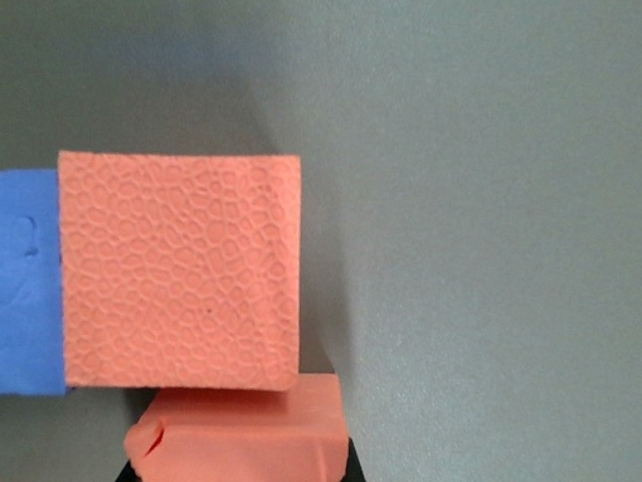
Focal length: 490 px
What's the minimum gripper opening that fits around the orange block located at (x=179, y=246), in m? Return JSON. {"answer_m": 0.059}
